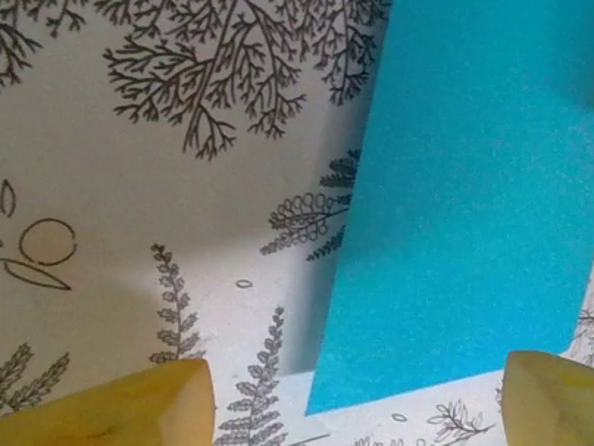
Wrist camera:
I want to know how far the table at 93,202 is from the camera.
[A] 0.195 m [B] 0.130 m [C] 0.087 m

C

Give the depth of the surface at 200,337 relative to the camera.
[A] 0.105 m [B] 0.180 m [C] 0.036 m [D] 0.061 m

A

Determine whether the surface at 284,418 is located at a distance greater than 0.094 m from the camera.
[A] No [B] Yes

B

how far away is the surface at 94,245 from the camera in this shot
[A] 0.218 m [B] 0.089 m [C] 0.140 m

B

